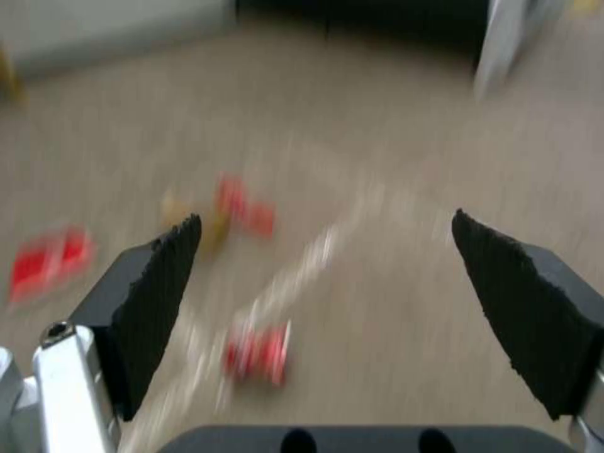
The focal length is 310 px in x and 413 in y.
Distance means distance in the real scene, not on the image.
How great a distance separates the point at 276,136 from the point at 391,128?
0.365 meters

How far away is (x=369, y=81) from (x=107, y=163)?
0.934 metres

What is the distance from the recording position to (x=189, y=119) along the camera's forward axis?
1.082 meters

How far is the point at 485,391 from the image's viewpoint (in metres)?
0.495

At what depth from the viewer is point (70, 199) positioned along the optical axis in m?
0.852

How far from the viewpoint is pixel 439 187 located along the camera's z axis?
79.4 centimetres

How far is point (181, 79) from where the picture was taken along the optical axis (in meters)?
1.293

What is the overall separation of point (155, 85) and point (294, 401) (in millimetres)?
1186

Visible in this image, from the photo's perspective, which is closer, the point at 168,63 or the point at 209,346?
the point at 209,346

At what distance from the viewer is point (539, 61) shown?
1.209 m

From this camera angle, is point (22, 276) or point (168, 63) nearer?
point (22, 276)

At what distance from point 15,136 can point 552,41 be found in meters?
2.148

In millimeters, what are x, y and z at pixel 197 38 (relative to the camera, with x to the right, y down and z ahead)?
(-553, -744, 1592)

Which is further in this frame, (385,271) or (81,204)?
(81,204)

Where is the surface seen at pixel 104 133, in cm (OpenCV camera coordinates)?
(-69.5, -24.5, 106.0)

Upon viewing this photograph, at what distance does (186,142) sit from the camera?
3.259 feet

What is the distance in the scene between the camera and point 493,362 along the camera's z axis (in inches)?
20.60
